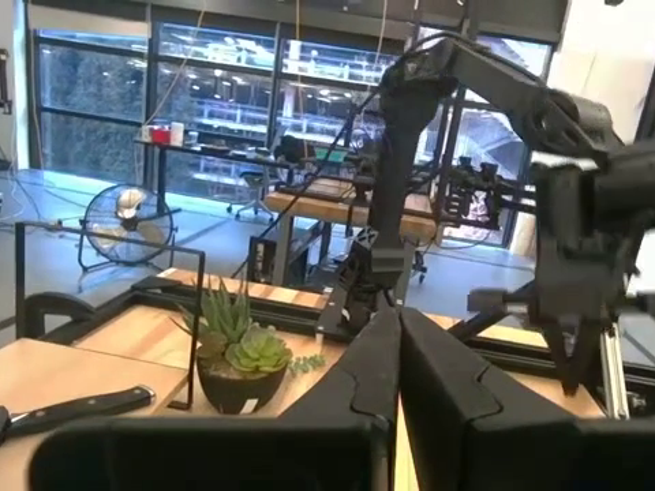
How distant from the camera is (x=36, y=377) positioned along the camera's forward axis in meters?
0.450

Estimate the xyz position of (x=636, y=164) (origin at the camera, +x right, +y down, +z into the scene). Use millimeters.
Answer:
(244, -64, 328)

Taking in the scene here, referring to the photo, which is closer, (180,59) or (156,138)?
(156,138)

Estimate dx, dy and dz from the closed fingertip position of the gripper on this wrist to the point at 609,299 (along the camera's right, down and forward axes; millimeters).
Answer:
(217, 25, 241)

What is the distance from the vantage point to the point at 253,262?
2577mm

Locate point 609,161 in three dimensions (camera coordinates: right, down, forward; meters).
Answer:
(0.235, -0.070, 0.349)

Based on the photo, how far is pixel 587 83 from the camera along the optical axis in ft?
12.397

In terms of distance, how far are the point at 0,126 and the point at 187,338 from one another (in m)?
4.905

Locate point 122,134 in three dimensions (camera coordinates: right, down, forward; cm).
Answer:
(-209.7, -114.1, 470.6)

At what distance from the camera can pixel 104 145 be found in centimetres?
474.8

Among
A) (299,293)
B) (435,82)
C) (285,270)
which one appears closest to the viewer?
(435,82)

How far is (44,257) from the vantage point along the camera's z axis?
10.546 ft

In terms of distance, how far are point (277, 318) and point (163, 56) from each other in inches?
179.27

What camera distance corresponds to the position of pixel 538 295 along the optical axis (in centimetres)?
38.7

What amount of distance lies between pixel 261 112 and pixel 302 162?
1.233 metres

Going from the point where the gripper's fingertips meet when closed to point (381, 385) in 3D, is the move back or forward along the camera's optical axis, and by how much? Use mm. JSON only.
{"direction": "back", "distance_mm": 43}

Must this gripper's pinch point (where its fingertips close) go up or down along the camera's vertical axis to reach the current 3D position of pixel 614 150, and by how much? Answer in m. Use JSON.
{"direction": "up", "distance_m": 0.101}

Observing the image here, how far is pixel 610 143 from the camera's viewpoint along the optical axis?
37.5cm

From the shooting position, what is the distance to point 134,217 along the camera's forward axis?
313.4 centimetres

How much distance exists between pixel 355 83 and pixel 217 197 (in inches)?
67.28

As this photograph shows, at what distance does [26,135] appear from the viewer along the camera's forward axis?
478.1cm

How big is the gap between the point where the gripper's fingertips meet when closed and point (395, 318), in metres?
0.013

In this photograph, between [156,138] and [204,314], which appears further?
[156,138]

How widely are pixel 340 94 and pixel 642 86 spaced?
8.889 ft

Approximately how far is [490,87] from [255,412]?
440 mm

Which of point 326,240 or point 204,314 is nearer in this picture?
point 204,314

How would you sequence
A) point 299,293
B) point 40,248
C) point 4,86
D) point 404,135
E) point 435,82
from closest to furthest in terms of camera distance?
point 435,82 → point 404,135 → point 299,293 → point 40,248 → point 4,86
